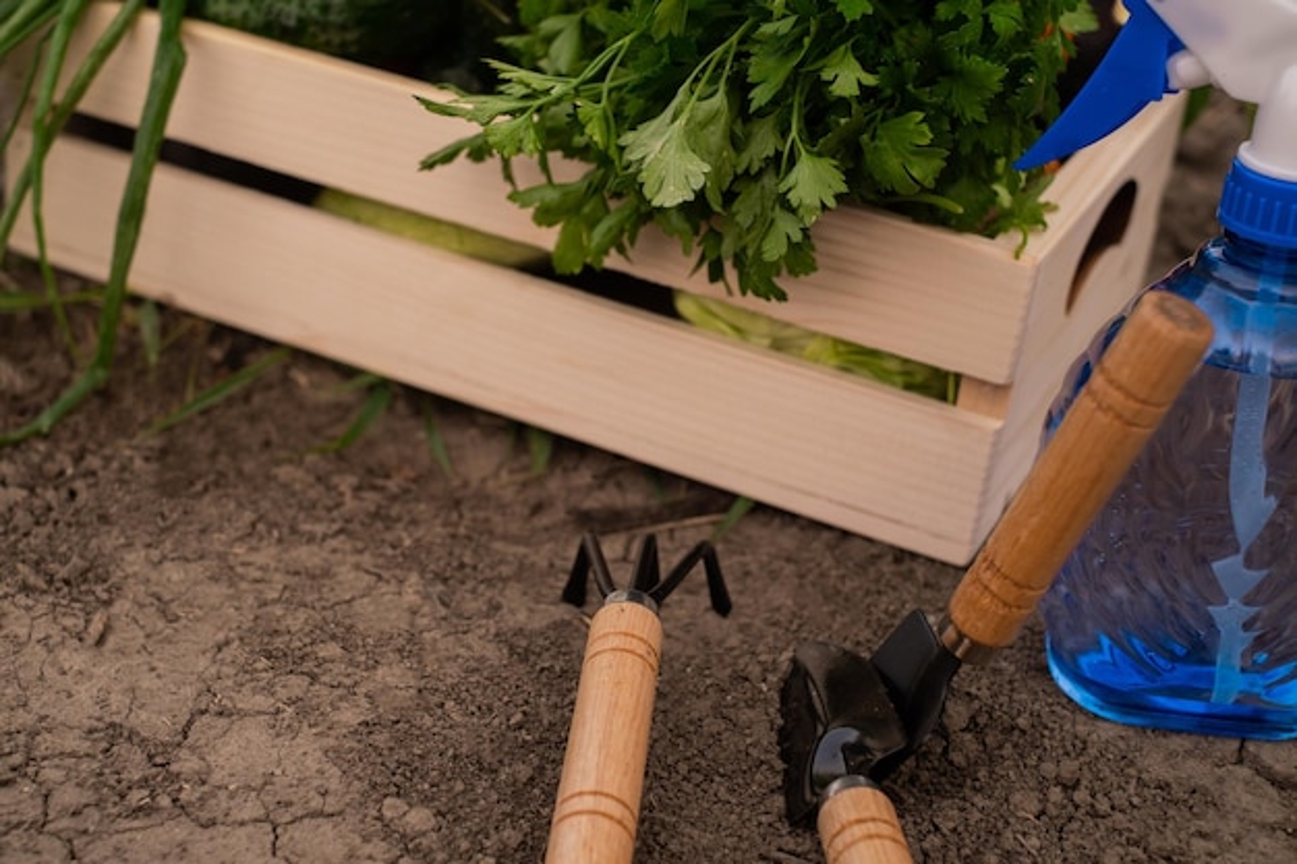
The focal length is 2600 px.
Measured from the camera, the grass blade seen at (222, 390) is one hundred centimetres away.
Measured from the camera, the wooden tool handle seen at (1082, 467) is seventy-three centimetres away.
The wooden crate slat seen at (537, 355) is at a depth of ninety-six centimetres.
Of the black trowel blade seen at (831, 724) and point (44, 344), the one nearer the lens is the black trowel blade seen at (831, 724).
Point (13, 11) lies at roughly ninety-seven centimetres from the camera.
